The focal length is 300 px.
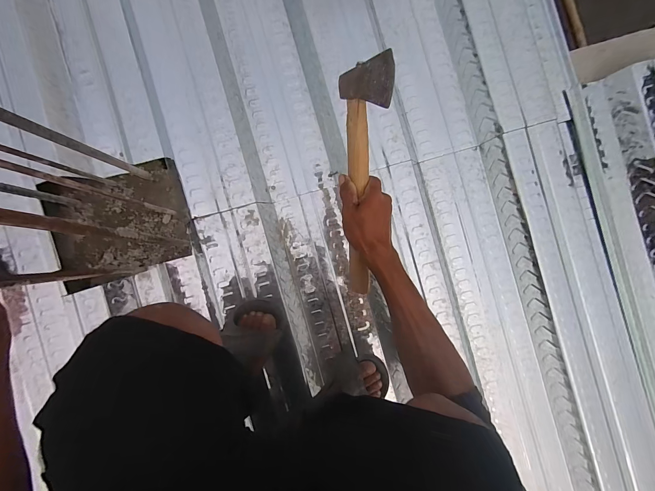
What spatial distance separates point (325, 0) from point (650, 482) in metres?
1.243

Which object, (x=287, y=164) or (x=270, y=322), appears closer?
(x=270, y=322)

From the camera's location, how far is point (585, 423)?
2.050ft

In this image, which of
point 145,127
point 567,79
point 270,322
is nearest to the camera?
point 270,322

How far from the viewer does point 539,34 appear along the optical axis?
68.0 centimetres

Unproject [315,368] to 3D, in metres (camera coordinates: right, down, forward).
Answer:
(-0.025, 0.266, 0.641)

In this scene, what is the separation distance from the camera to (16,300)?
2.001 feet

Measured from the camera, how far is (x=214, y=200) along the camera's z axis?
1.922 feet

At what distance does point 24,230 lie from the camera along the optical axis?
0.543m

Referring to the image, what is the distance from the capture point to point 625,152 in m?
0.685

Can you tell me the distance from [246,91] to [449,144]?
461 millimetres

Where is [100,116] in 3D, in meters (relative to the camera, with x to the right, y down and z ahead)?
(-0.462, -0.263, 0.605)

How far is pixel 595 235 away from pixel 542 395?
0.379m

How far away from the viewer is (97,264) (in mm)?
610

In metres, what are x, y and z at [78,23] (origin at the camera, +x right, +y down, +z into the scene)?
(-0.509, -0.453, 0.607)

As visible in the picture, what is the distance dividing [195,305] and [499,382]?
2.261 feet

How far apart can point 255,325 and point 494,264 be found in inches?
20.94

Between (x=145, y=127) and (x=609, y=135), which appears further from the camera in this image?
(x=609, y=135)

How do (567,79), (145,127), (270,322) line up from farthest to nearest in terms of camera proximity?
(567,79)
(145,127)
(270,322)

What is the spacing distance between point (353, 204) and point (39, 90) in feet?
2.052

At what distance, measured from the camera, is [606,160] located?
715 mm

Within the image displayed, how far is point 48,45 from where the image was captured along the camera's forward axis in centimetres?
57.8

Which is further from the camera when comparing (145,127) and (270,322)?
(145,127)
